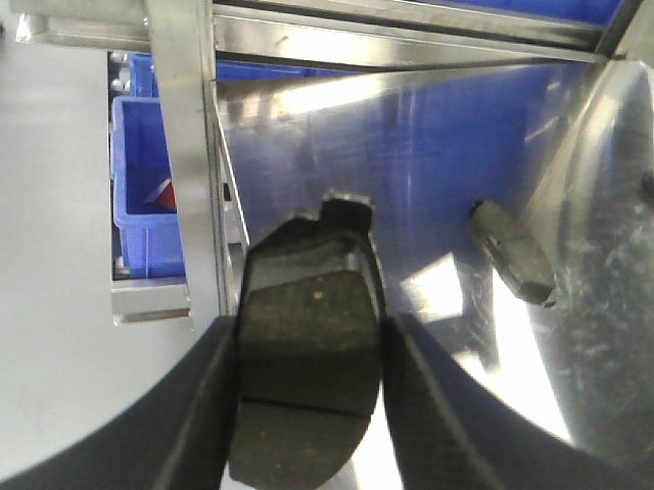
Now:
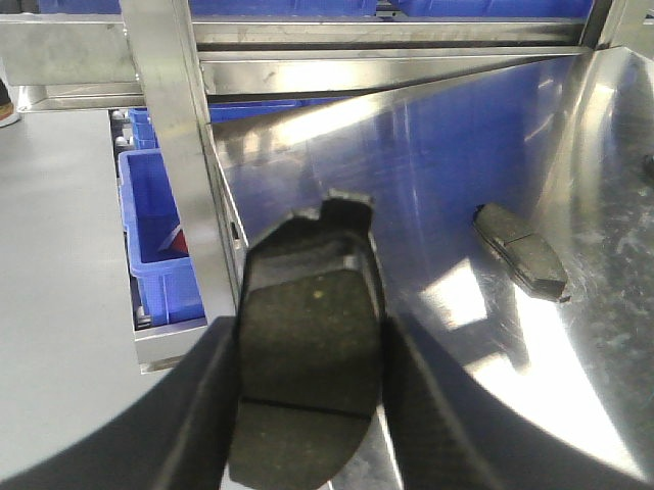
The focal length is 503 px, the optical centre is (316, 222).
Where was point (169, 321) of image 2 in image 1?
[147, 275]
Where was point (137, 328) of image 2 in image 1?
[114, 278]
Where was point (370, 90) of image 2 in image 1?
[381, 68]
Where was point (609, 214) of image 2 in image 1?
[603, 226]
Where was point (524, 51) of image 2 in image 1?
[540, 51]
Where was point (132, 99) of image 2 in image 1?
[137, 44]
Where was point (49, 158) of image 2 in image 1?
[39, 94]
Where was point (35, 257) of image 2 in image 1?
[15, 193]
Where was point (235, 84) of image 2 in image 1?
[246, 43]
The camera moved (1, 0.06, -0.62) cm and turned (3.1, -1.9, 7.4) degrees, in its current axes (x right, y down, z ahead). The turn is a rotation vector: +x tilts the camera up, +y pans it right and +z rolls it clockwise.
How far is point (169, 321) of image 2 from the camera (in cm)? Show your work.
Match in image 1: (147, 275)
Lens distortion: small
Without the rotation = (147, 275) rotated by (-3.1, 1.9, -7.4) degrees = (174, 322)
Shift in x = 174 - 169 = 5 px, too small to triangulate
Depth ≈ 89.3 cm
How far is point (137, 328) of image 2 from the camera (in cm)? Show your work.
Match in image 1: (114, 278)
Lens distortion: small
Without the rotation = (114, 278) rotated by (-3.1, 1.9, -7.4) degrees = (142, 329)
Shift in x = 142 - 137 = 5 px, too small to triangulate
Depth ≈ 90.1 cm
